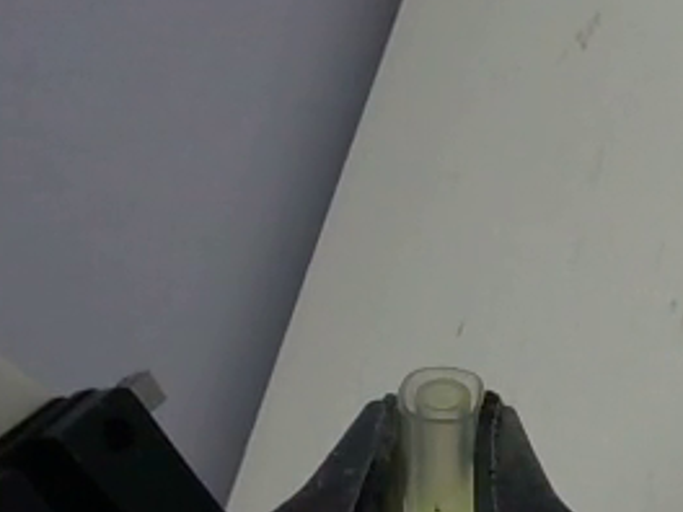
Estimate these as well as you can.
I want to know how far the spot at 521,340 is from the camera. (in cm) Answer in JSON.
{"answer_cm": 62.9}
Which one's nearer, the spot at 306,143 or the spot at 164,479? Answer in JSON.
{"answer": "spot at 164,479"}
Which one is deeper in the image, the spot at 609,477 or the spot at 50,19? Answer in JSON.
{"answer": "spot at 50,19"}
